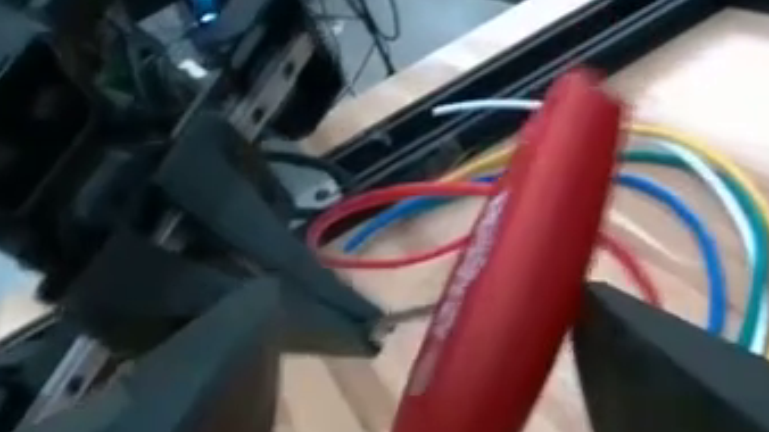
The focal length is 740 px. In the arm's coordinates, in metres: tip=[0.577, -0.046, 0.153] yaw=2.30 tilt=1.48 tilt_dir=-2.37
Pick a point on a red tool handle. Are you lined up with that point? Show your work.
Red tool handle: at (506, 310)
Spot straight below the gripper: below the image
Offset right in the image: about 0.011 m
Offset up in the image: about -0.011 m, after correcting for the viewing angle (in raw pixels, the point is above the landing spot)
Image right, in the arm's axes = (cos(yaw), sin(yaw)) = (cos(2.30), sin(2.30)) = (-0.666, 0.746)
Image up, in the arm's axes = (-sin(yaw), cos(yaw)) = (-0.746, -0.666)
Move = offset right * image right + offset up * image up = 0.011 * (-0.666, 0.746) + (-0.011) * (-0.746, -0.666) = (0.001, 0.016) m
Goal = tip + move = (0.577, -0.046) + (0.001, 0.016) = (0.578, -0.030) m
Length of the move = sqrt(0.001^2 + 0.016^2) = 0.016 m
Lined up (within 0.02 m)? 0.016 < 0.02, so yes
